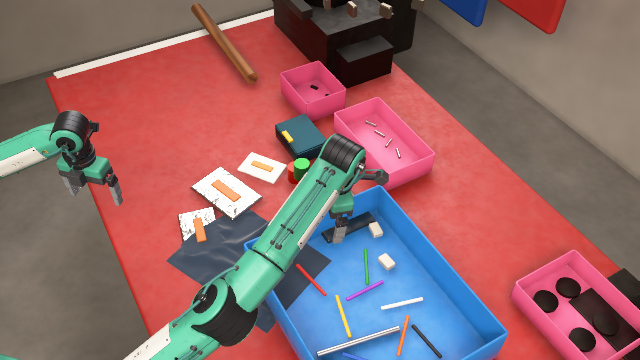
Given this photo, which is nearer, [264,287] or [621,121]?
[264,287]

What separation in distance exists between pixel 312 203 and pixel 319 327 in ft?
2.221

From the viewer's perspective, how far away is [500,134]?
11.045 feet

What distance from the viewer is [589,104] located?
323.1cm

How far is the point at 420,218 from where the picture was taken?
1.923m

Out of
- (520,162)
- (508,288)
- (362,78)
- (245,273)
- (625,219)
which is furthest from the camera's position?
(520,162)

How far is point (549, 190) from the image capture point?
120.94 inches

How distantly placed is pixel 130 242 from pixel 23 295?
110.6cm

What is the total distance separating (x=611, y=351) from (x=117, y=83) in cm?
201.6

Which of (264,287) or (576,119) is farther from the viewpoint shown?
(576,119)

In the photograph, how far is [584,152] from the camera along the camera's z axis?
3.270 m

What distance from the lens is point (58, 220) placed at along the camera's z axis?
290.7 cm

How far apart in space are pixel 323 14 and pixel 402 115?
53.5 centimetres

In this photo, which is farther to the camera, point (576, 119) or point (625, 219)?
point (576, 119)

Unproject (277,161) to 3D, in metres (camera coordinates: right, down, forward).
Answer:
(-0.152, -0.066, 2.086)

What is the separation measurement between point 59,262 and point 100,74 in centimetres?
93.2

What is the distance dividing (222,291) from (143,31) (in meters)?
3.275

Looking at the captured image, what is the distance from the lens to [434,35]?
4.056 m

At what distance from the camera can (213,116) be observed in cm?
226.2

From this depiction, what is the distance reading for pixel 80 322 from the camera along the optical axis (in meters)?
2.523

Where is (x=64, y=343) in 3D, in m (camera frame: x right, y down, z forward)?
(-1.078, 0.690, 2.456)

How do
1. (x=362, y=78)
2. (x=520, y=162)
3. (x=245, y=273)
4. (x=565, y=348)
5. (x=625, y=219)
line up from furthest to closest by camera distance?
(x=520, y=162)
(x=625, y=219)
(x=362, y=78)
(x=565, y=348)
(x=245, y=273)

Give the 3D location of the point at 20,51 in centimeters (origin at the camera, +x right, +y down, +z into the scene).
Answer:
(-183.7, -78.8, 357.1)
